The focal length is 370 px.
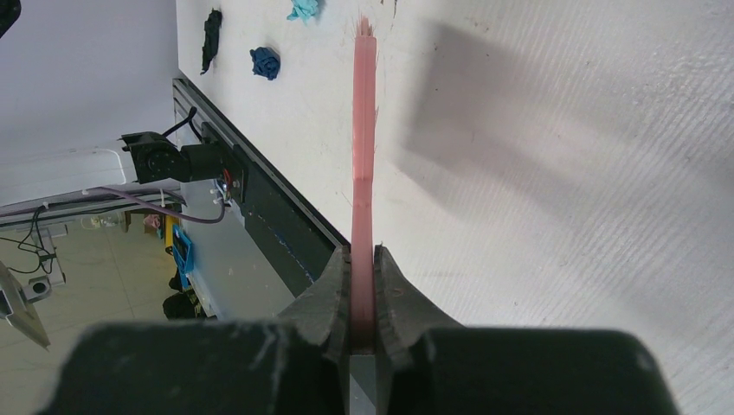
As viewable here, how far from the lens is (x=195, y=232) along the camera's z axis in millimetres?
952

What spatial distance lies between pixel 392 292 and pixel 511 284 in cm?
19.1

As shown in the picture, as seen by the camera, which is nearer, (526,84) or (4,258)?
(526,84)

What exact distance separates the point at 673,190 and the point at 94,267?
145.21 inches

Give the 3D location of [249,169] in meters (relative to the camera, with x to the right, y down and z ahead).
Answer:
(-0.185, -0.064, 0.586)

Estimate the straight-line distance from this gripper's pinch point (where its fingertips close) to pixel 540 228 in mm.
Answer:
143

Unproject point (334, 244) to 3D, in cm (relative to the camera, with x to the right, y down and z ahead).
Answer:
(-4.0, 4.0, 44.7)

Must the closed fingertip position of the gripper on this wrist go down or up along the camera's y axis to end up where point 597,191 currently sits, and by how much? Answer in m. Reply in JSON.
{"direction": "up", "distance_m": 0.029}

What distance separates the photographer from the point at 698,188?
0.573 feet

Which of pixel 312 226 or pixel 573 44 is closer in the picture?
pixel 573 44

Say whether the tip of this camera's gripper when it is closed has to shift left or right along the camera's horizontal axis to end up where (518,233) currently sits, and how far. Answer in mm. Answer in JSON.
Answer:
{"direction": "right", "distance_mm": 103}

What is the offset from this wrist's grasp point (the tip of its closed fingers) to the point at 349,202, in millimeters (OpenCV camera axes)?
(-18, -26, 243)

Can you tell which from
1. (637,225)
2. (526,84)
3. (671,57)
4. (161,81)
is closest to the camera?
(671,57)

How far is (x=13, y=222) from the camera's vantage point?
74.4cm

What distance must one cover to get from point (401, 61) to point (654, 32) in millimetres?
170

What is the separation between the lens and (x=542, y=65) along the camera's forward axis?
21.8 cm

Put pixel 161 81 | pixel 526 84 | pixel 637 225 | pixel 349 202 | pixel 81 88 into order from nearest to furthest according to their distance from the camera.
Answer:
1. pixel 637 225
2. pixel 526 84
3. pixel 349 202
4. pixel 81 88
5. pixel 161 81

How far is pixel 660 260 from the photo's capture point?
191 millimetres

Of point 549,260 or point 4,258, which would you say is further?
point 4,258

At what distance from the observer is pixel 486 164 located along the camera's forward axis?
0.854ft

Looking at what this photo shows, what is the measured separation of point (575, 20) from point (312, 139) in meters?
0.286

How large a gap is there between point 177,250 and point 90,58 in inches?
20.94

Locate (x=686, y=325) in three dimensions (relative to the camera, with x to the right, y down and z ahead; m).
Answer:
(0.162, 0.058, 0.188)

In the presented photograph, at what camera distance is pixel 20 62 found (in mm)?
668

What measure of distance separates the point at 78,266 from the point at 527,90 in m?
3.683

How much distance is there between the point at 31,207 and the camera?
0.755 metres

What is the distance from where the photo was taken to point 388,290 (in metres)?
0.101
